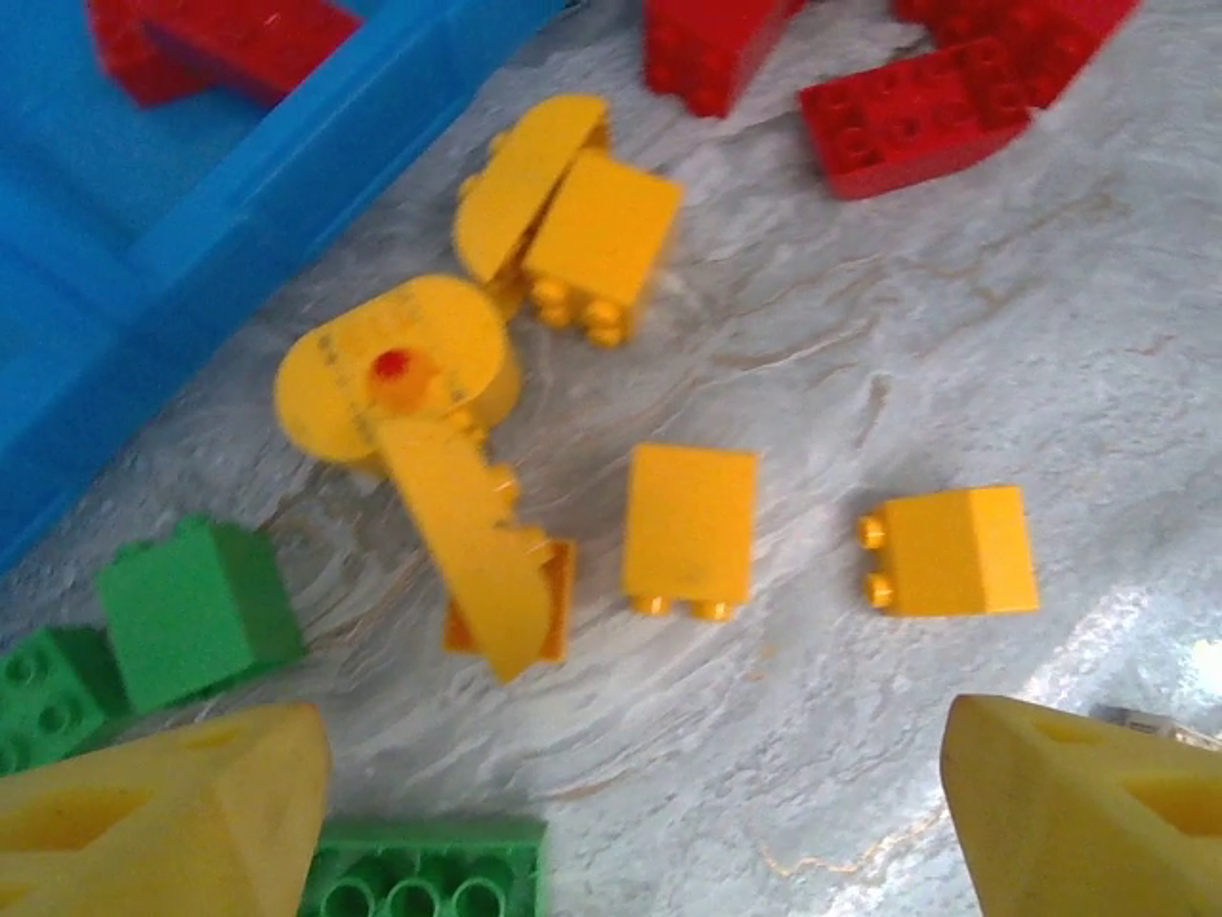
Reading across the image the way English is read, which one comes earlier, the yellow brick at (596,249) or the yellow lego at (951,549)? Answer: the yellow brick
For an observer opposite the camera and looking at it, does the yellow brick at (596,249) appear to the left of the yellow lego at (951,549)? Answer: no
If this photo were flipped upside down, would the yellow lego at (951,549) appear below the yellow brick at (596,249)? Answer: no
